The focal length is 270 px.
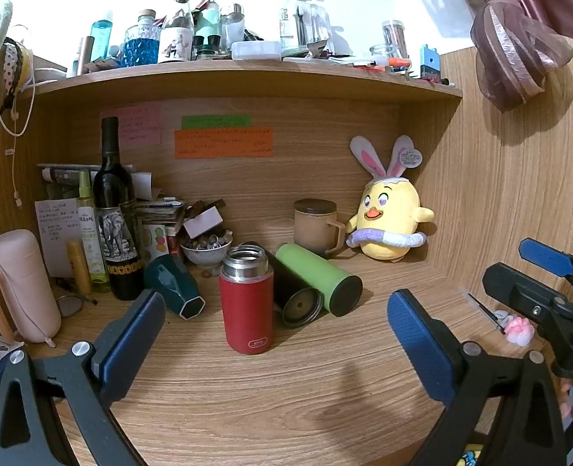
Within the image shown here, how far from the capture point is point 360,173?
618 millimetres

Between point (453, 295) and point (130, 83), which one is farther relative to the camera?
point (453, 295)

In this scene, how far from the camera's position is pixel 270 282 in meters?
0.29

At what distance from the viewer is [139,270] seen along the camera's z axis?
389 millimetres

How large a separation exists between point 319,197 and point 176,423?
0.53 meters

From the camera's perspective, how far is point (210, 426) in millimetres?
201

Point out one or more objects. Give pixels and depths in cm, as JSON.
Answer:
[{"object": "teal cup", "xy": [174, 289], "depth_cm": 35.0}, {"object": "wooden desk", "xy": [276, 404], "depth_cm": 23.5}, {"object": "green cup", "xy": [317, 277], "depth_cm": 39.3}, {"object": "black cup", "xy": [294, 290], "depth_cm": 34.6}, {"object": "shelf", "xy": [242, 73], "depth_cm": 31.4}, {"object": "red cup", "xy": [247, 301], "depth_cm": 27.7}]

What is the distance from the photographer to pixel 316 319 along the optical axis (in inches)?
14.92

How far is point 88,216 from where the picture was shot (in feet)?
1.15

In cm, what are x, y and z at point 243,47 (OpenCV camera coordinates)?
(-5.2, -22.8, 27.1)

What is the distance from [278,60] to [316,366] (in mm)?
385

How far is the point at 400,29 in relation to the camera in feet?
1.46

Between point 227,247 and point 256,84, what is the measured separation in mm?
307

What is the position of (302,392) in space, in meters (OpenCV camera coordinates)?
(0.019, 0.171, 0.250)

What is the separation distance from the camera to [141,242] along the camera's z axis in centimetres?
42.7

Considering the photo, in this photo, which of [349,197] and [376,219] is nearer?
[376,219]

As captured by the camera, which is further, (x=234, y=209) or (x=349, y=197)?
(x=349, y=197)

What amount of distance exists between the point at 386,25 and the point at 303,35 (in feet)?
0.69
